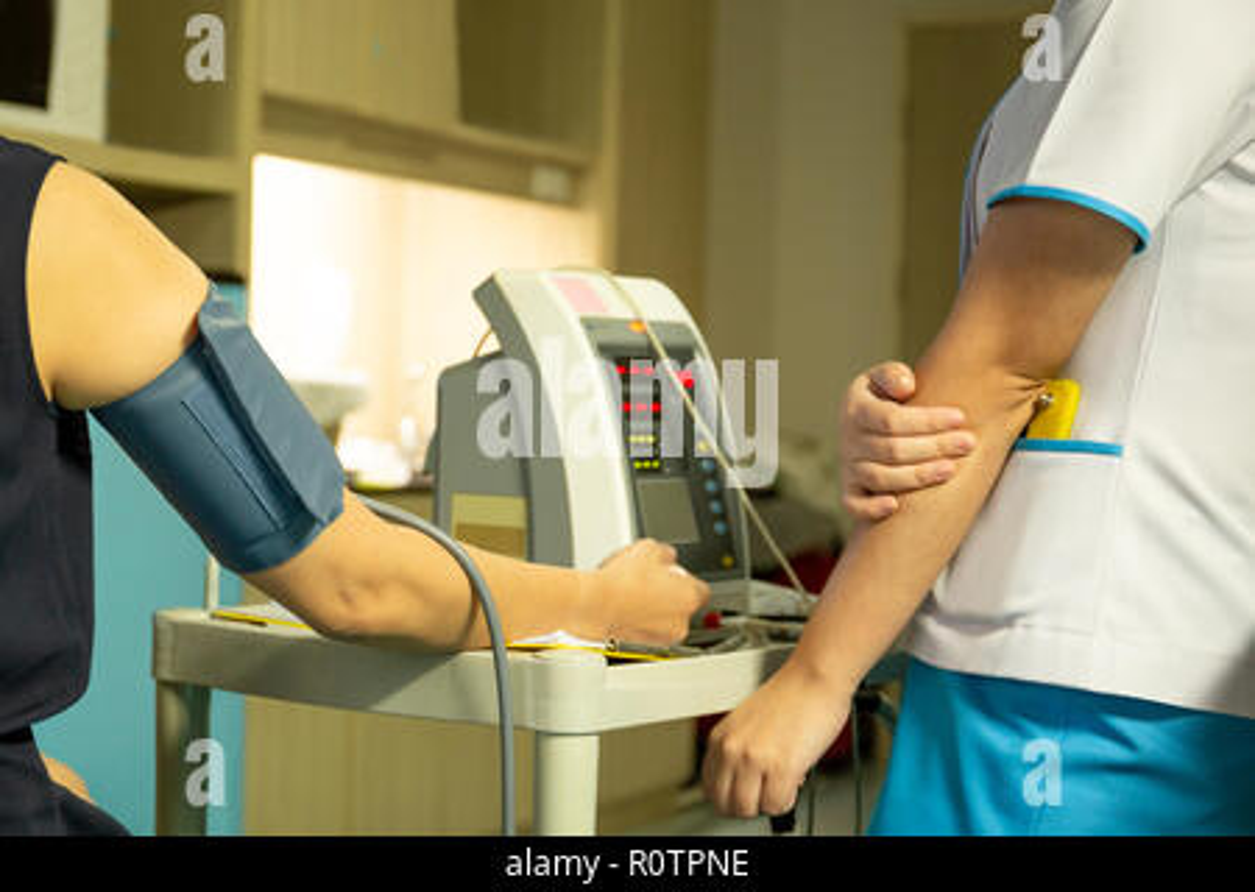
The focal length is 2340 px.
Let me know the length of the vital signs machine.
0.39 m

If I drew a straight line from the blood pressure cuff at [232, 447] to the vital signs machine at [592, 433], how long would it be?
0.54 m

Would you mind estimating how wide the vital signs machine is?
0.27 m

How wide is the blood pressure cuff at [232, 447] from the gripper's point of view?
0.15 m

